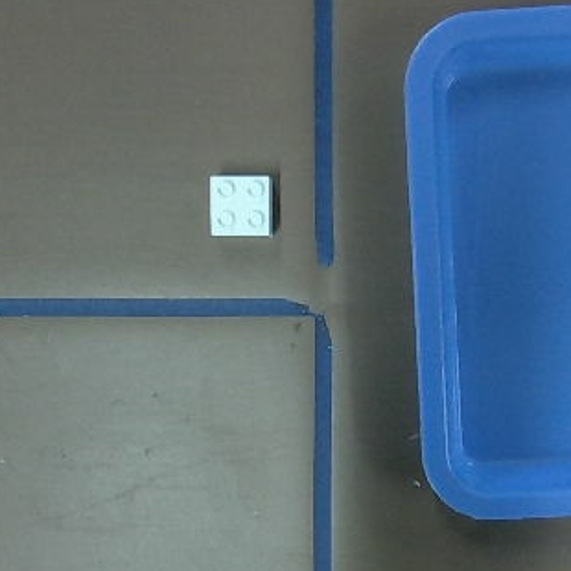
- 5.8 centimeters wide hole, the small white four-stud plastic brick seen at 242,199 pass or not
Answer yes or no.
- Yes
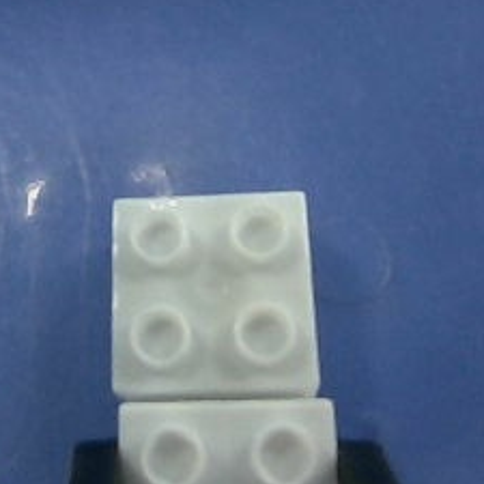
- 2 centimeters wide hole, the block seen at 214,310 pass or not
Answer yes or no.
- No
